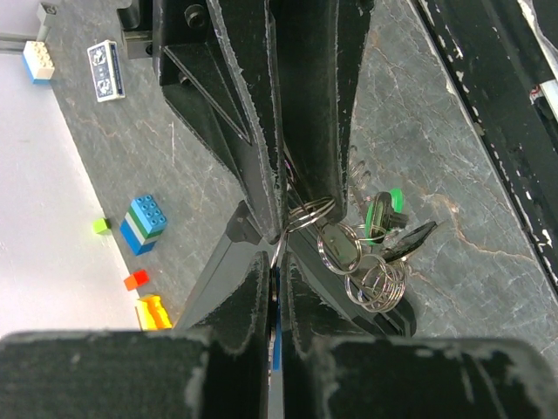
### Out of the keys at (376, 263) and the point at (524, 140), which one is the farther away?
The point at (524, 140).

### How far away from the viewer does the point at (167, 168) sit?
About 61.6 centimetres.

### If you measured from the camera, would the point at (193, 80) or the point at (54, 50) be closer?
The point at (193, 80).

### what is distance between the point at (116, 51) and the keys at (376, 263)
About 63.0 centimetres.

